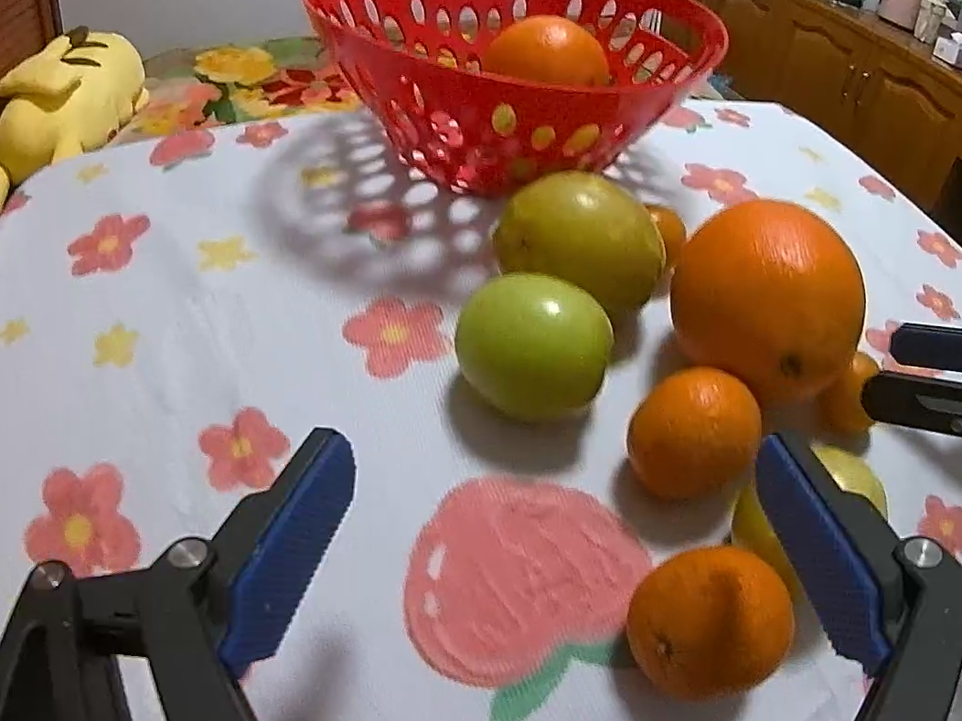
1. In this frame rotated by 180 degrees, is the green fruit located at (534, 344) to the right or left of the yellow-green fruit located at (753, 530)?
right
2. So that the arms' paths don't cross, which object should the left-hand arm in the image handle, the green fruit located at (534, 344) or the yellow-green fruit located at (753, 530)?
the green fruit
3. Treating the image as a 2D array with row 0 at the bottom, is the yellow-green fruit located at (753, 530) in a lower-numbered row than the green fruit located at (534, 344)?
yes
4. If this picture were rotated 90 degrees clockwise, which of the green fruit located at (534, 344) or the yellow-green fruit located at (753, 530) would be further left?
the yellow-green fruit
